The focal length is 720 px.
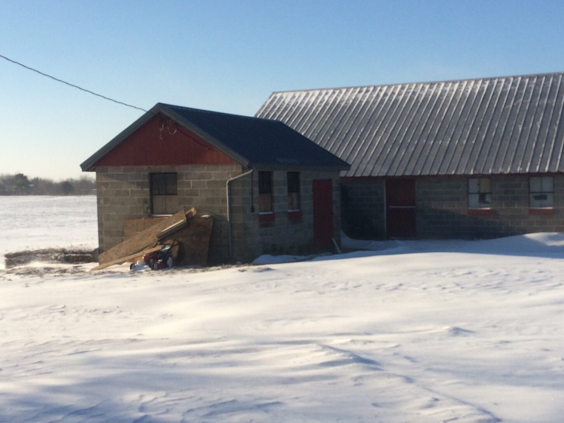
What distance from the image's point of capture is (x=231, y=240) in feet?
62.6

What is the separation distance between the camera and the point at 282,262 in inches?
768

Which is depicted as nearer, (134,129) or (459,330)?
(459,330)

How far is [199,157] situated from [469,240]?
10.0 meters

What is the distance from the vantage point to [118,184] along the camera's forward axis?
808 inches

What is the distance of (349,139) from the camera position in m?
28.5

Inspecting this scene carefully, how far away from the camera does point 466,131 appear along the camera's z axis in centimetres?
2658

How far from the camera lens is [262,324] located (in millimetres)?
10375

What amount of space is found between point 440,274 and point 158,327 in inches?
264

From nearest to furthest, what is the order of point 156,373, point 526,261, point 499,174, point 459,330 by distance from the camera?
point 156,373
point 459,330
point 526,261
point 499,174

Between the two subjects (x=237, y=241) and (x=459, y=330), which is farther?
(x=237, y=241)

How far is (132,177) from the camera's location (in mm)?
20342

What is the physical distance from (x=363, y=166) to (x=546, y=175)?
21.4 feet

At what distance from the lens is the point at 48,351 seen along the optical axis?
9.15 meters

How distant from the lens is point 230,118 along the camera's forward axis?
2235 cm

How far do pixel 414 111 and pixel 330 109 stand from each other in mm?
4025

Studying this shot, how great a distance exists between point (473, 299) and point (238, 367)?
559cm

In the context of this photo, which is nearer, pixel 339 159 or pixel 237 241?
pixel 237 241

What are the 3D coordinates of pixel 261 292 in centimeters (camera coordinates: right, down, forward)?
(-37, 154, 1379)

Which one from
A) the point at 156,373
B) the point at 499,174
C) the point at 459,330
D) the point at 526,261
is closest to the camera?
the point at 156,373

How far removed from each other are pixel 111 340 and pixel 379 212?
56.7ft

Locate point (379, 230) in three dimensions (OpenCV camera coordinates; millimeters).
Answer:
(3506, 679, 25949)

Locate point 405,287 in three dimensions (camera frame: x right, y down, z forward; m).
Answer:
(2.37, 1.46, 13.70)
